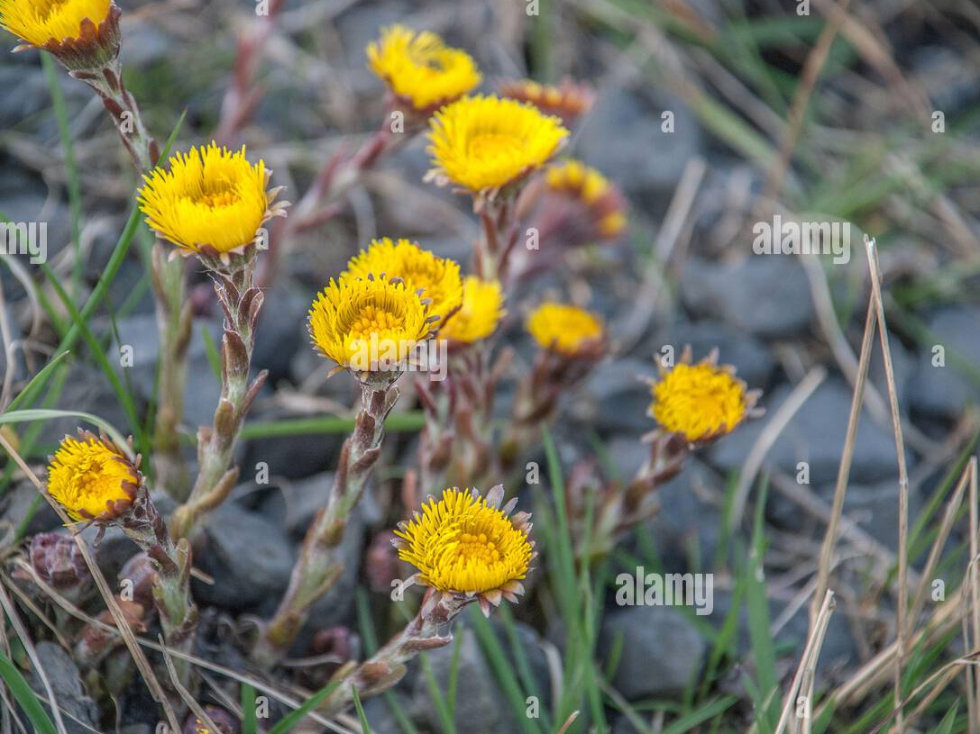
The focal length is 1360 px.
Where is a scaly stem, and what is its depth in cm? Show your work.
Position in the image: (328, 526)
Opposite edges: (270, 666), (391, 376)
Apparent size = sqrt((391 - 270)^2 + (666 - 376)^2) = 314 px
Physical size: about 5.7 cm
Distance = focal length * physical size / apparent size = 1360 * 5.7 / 314 = 24.7 cm
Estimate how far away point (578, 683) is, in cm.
25.2
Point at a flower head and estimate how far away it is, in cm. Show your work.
Position in the image: (209, 201)
Opposite edges: (139, 201), (284, 204)
Apparent size = sqrt((284 - 139)^2 + (204 - 201)^2) = 145 px
Physical size: about 2.3 cm
Distance = focal length * physical size / apparent size = 1360 * 2.3 / 145 = 21.6 cm
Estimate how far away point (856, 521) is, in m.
0.307
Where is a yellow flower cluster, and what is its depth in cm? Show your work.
Position in the image: (465, 546)
Opposite edges: (398, 527), (528, 565)
Apparent size = sqrt((528 - 398)^2 + (565 - 527)^2) = 135 px
Physical size: about 2.1 cm
Distance = focal length * physical size / apparent size = 1360 * 2.1 / 135 = 21.2 cm
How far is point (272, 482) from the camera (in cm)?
29.1
